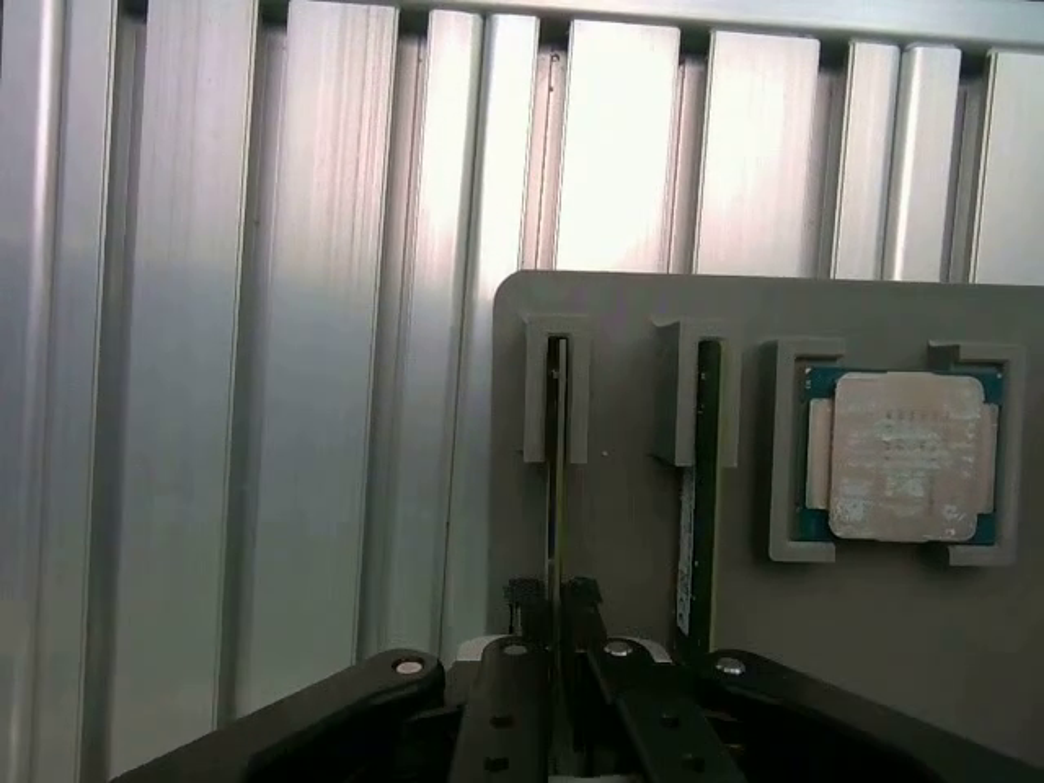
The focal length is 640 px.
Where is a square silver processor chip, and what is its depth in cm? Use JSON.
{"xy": [911, 436], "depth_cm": 16.2}
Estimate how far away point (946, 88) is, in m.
0.181
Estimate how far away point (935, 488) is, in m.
0.163
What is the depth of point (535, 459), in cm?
15.4
